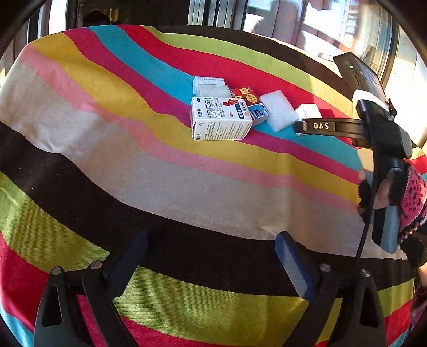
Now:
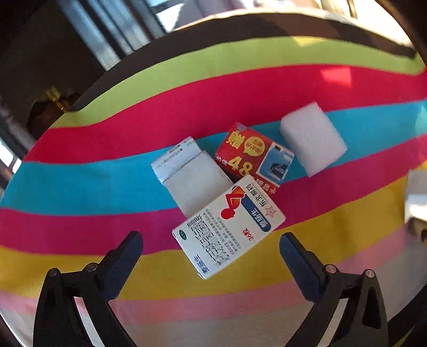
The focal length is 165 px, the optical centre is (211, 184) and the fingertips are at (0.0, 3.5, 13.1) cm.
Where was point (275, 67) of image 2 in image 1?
[288, 82]
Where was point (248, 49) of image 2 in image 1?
[280, 66]
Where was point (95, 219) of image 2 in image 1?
[143, 79]
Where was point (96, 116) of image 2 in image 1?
[173, 42]
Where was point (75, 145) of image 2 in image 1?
[152, 45]
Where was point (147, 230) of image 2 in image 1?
[168, 103]
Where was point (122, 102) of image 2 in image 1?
[194, 46]
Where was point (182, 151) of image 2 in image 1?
[216, 80]
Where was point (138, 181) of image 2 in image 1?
[178, 82]
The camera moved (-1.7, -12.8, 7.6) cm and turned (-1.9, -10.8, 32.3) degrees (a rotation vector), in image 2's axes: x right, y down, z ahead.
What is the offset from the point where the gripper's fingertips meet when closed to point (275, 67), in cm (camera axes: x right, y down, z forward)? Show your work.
In image 1: (288, 82)
Lens distortion: too large to triangulate
Estimated depth ~ 14.5 cm
Right of the camera ~ 7.5 cm
Down from the camera ~ -13.5 cm
Offset = (right, down, depth) - fingertips = (7.5, -13.5, 14.5) - (0.0, 3.5, 13.1) = (7.5, -17.0, 1.4) cm
Between the fingers? no
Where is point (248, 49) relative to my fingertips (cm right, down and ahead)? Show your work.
In image 1: (280, 66)
Lens distortion: too large to triangulate
Estimated depth ~ 13.9 cm
Right of the camera ~ 4.3 cm
Down from the camera ~ -15.5 cm
Offset = (right, down, depth) - fingertips = (4.3, -15.5, 13.9) - (0.0, 3.5, 13.1) = (4.3, -19.0, 0.8) cm
Between the fingers? no
